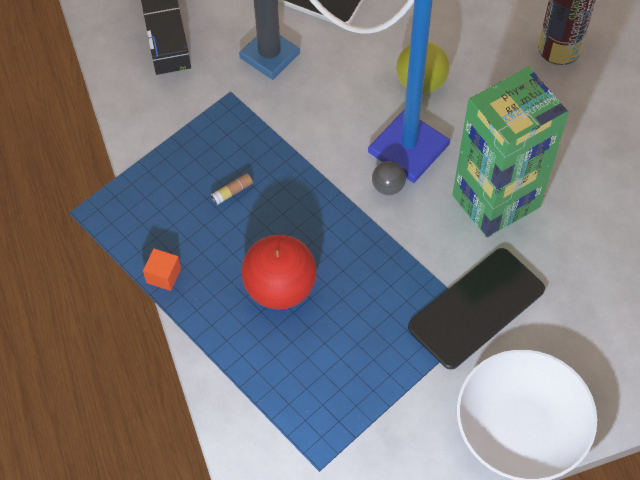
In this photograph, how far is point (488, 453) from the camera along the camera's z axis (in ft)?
4.155

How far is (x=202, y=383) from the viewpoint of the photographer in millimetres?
1321

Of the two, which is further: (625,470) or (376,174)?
(625,470)

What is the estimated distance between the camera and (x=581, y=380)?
1.277 m

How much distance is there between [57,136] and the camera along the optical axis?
8.463ft

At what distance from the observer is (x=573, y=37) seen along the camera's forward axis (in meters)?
1.464

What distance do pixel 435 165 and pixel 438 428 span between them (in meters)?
0.327

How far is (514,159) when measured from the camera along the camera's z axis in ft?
4.155

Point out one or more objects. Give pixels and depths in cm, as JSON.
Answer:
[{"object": "battery", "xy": [231, 189], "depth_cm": 142.0}, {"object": "cube", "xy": [162, 269], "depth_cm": 135.3}]

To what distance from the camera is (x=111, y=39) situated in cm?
154.3

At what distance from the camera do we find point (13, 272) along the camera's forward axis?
7.962 ft

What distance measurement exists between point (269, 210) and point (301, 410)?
0.249 metres

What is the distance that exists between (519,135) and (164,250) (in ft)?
1.409

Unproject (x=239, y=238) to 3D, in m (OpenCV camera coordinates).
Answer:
(-0.092, -0.002, 1.404)

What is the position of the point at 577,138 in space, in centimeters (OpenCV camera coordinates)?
(30.9, -12.2, 146.5)

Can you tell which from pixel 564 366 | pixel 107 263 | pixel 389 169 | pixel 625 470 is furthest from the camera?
pixel 107 263

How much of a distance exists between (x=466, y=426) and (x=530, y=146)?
0.298 m

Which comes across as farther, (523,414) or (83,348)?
(83,348)
